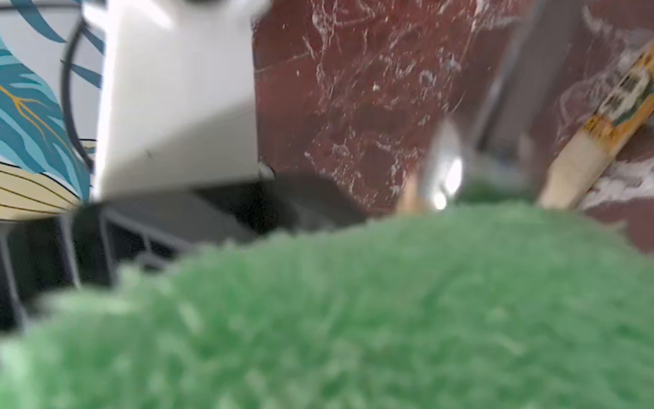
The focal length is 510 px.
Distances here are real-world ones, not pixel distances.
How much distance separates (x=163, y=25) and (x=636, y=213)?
0.244 m

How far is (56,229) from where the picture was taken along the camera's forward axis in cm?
12.7

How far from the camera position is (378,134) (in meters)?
0.402

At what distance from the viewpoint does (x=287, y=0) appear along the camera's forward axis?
525 millimetres

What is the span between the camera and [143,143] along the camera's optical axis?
0.490 feet

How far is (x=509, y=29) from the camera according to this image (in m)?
0.341

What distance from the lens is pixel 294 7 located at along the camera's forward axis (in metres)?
0.512

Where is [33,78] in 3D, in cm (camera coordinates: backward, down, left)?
(-66.5, -13.9, 35.4)

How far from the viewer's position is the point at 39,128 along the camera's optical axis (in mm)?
679

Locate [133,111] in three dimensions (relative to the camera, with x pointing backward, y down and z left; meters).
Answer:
(-0.146, -0.023, 0.052)

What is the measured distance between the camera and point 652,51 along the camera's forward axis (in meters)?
0.256

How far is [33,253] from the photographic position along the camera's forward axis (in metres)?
0.129

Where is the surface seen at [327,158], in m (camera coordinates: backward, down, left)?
(-0.435, -0.034, -0.002)

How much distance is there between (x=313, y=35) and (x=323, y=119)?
0.272 ft
